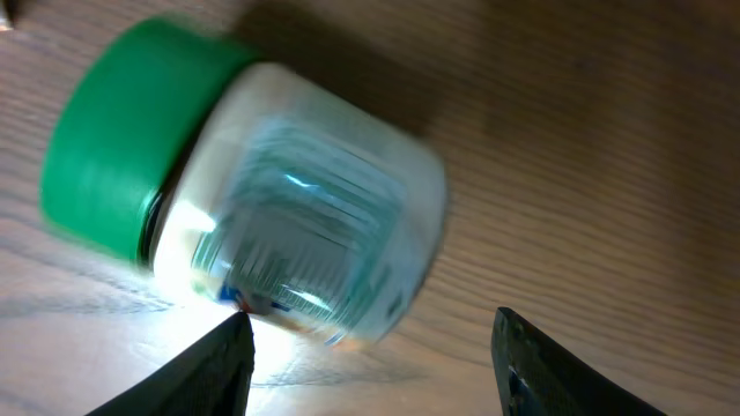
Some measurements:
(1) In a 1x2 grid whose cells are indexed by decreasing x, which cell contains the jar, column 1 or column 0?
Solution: column 1
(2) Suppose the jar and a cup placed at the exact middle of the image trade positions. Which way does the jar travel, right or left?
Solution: right
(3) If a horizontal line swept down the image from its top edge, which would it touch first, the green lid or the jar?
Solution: the green lid
